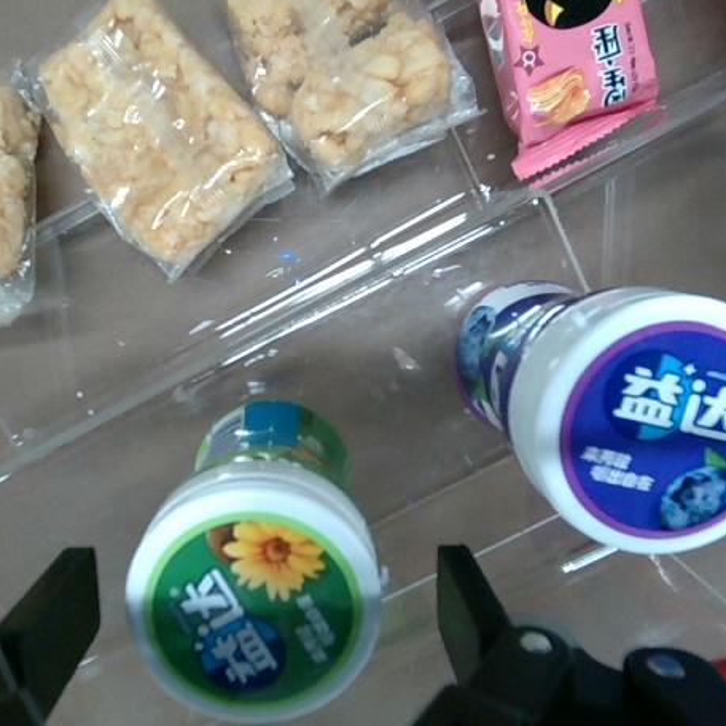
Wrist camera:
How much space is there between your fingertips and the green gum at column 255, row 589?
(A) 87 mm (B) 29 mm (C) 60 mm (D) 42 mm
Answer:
B
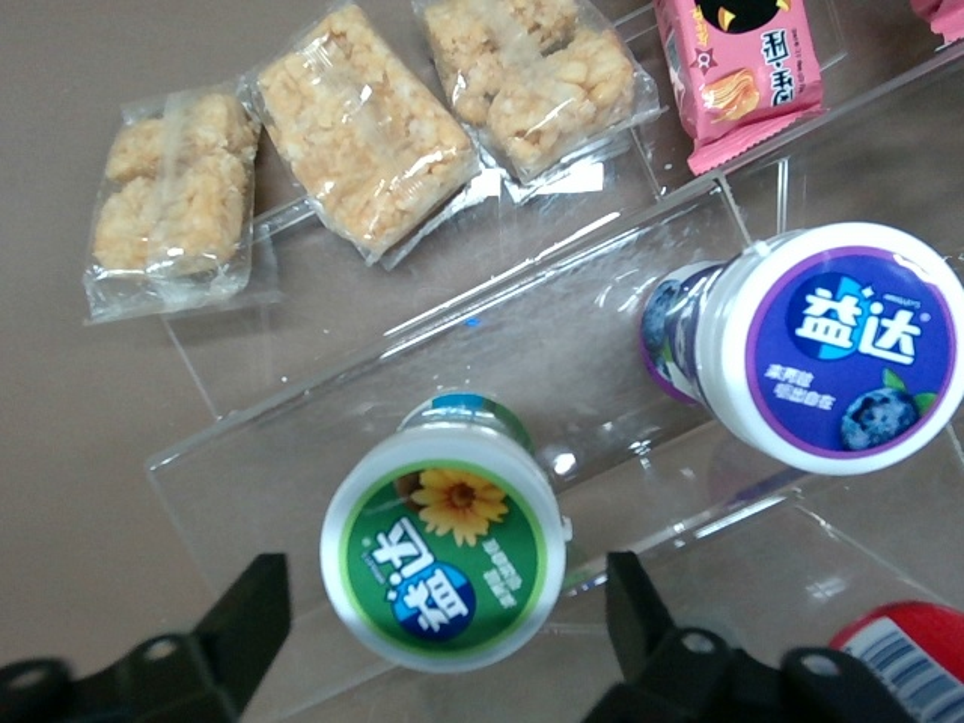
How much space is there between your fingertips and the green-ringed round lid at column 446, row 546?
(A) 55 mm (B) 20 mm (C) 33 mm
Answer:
C
